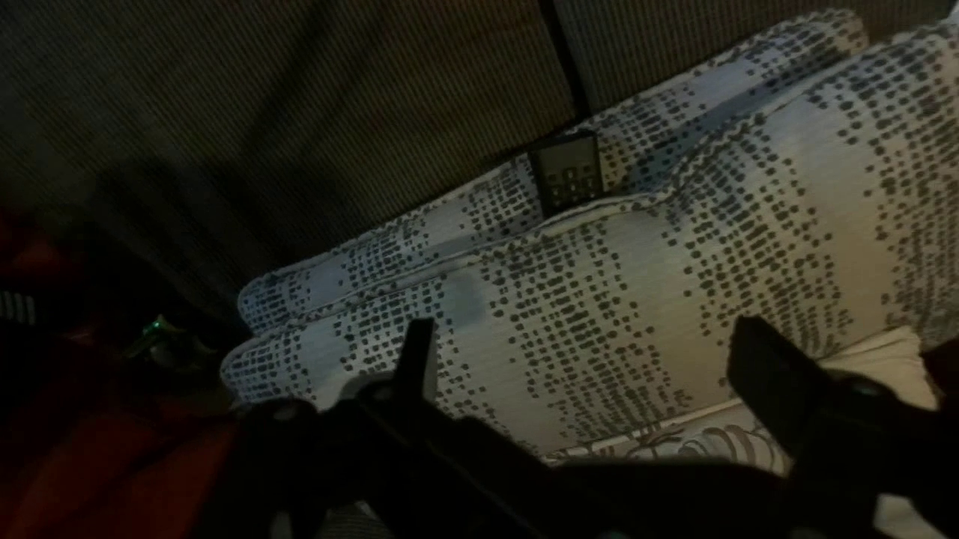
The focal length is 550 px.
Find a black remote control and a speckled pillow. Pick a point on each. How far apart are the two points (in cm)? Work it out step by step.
Black remote control: at (564, 159), depth ≈ 39.8 cm
Speckled pillow: at (650, 128), depth ≈ 40.7 cm
Gap across the image ≈ 7.0 cm
Depth gap = 40.7 − 39.8 = 0.9 cm
Total distance = √(gap across the image² + depth gap²) = √(7.0² + 0.9²) = 7.1 cm
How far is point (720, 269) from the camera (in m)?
0.331
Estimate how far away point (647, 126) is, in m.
0.408
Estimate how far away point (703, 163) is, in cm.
33.2
